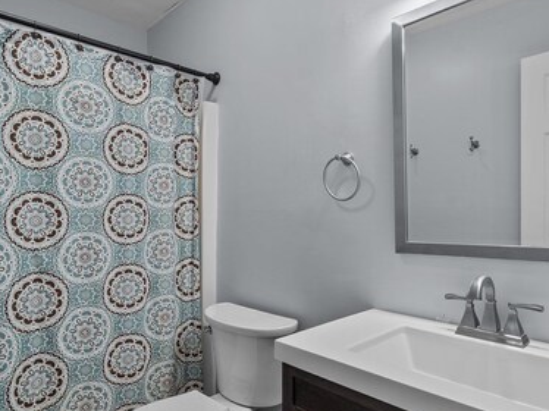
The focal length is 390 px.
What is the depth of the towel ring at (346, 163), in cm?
144.3
